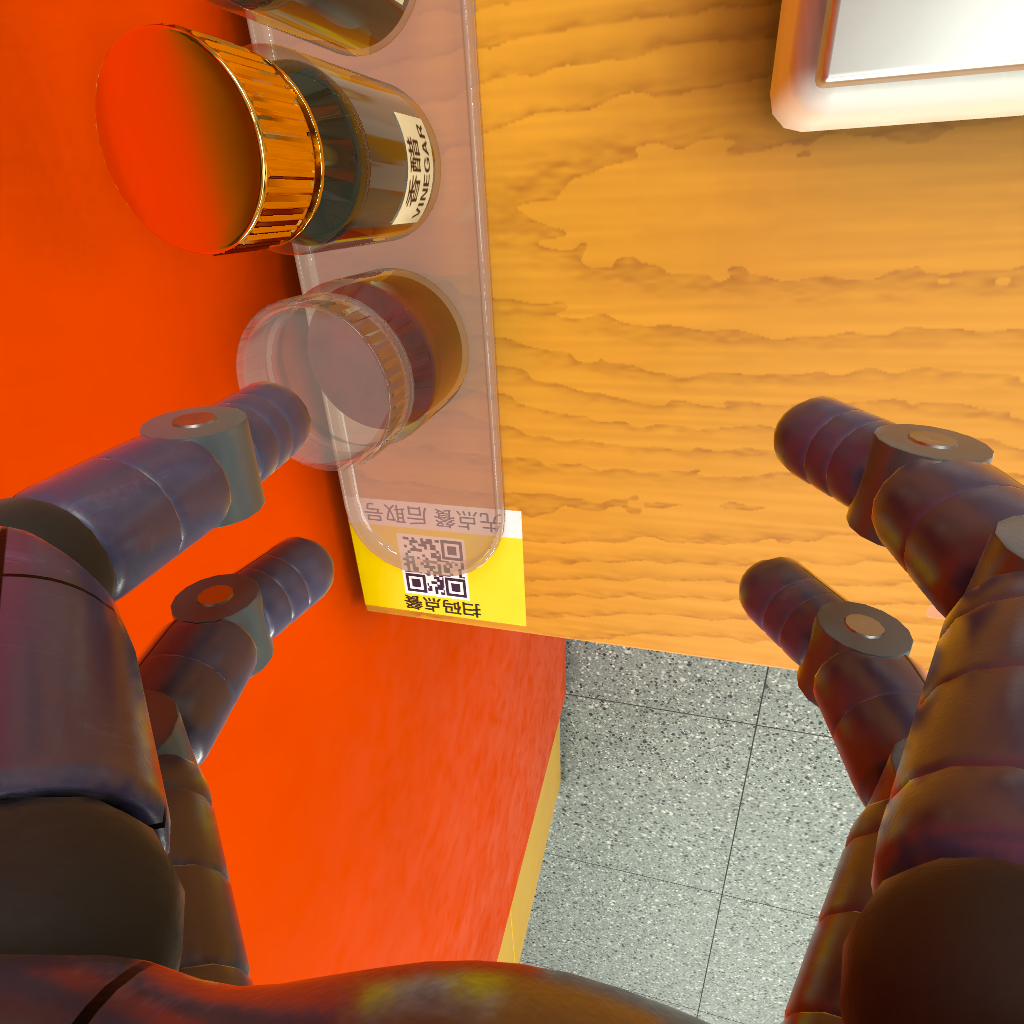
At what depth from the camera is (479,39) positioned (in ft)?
0.76

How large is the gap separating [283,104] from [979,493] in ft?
0.60

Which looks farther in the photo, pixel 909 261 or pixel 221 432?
pixel 909 261

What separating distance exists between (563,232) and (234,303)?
0.15m

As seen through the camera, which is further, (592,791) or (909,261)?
(592,791)

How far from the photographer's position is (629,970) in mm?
1890

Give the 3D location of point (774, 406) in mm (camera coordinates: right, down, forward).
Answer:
(118, -47, 265)

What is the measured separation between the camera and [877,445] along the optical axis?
0.365ft

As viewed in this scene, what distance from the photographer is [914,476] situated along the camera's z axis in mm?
102

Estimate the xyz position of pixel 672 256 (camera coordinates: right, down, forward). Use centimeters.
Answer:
(6.8, -10.8, 24.8)

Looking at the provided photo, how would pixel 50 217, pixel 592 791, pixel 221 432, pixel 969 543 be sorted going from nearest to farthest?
pixel 969 543 < pixel 221 432 < pixel 50 217 < pixel 592 791

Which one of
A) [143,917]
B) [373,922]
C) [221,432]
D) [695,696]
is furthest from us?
[695,696]

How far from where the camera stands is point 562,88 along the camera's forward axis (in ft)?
0.76

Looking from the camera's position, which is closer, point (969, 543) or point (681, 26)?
point (969, 543)

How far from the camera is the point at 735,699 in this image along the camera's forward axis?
1280mm

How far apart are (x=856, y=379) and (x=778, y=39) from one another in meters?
0.13

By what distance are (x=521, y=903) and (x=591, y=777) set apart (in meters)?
0.42

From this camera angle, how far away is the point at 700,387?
270mm

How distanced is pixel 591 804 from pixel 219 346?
1595 mm

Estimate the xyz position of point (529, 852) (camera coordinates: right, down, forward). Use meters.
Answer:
(0.035, 0.690, 1.193)

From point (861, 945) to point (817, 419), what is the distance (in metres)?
0.11

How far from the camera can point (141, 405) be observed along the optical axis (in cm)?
22.6

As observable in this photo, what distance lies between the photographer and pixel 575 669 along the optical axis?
4.470ft
